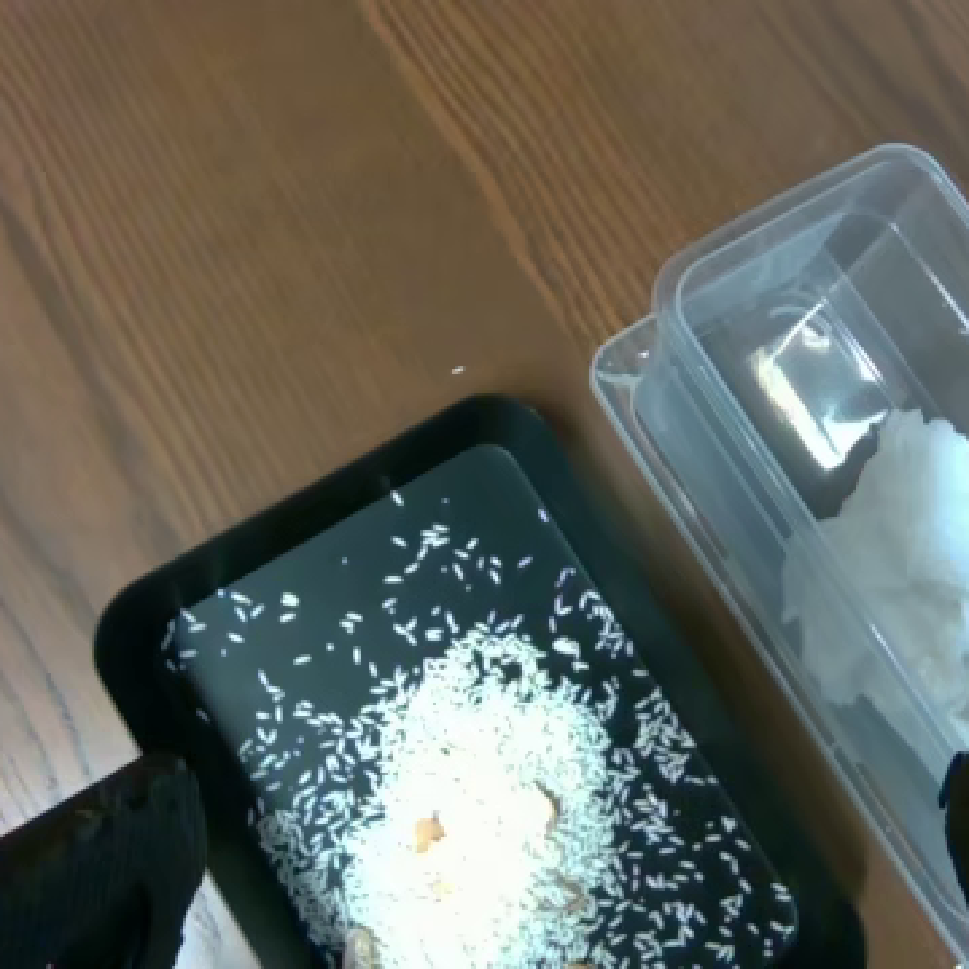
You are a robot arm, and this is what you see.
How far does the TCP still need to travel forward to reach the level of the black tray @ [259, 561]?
23.9cm
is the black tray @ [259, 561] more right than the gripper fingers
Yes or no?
No
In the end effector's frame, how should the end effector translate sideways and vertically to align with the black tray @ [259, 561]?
12.8cm left / 11.5cm down
